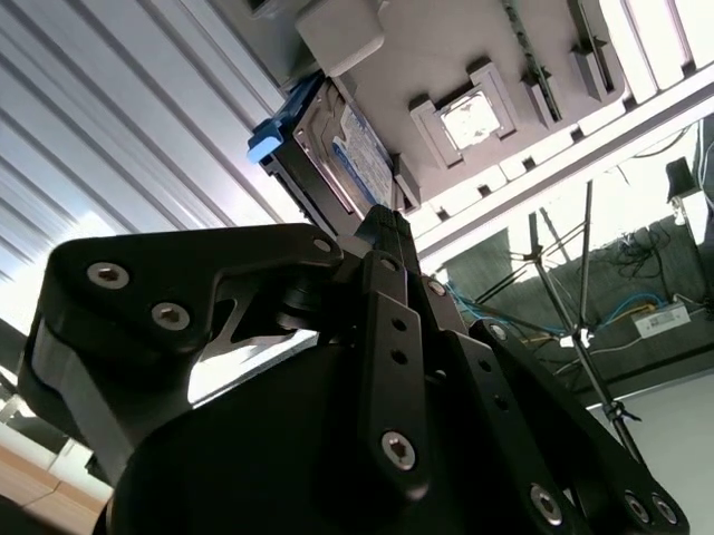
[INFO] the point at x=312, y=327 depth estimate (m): 0.12
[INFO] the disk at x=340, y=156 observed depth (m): 0.23
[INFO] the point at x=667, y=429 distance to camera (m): 1.49
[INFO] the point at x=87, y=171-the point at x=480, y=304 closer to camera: point at x=87, y=171
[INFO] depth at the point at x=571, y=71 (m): 0.30
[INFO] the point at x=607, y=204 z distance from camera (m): 1.26
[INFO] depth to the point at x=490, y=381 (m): 0.09
